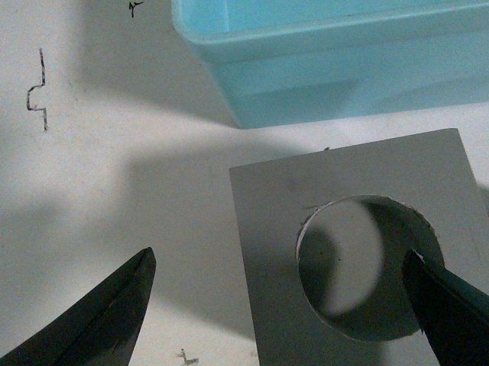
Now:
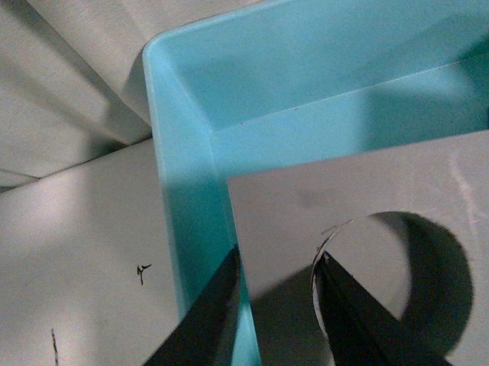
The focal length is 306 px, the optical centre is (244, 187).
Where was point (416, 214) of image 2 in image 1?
moved
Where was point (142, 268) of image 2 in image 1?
[135, 5]
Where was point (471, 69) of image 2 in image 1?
out of view
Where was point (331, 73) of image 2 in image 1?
out of view
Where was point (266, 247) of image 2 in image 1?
moved
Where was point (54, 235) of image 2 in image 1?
out of view
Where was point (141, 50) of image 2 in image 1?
out of view
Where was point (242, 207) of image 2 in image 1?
moved
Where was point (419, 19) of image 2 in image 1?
out of view
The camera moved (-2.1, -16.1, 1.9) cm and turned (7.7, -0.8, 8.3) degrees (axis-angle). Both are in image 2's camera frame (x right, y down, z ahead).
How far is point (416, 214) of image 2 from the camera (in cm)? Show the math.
Same point in image 1: it moved, so can't triangulate
Depth ≈ 9.4 cm
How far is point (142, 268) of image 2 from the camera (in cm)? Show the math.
Same point in image 1: (135, 5)
Lens distortion: small
Corrected for the turn = (135, 5) rotated by (-7.7, 0.8, -8.3) degrees = (126, 73)
Shift in y = 73 − 268 = -195 px
Pixels from centre = 73 − 187 = -114 px
Depth = (focal length × move down − pixels from centre × move ahead) / shift = (306 × (-16.1) − (-114) × 1.9) / (-195) = (-4926.6 − (-216.6)) / (-195) = -4710 / (-195) = 24.2 cm
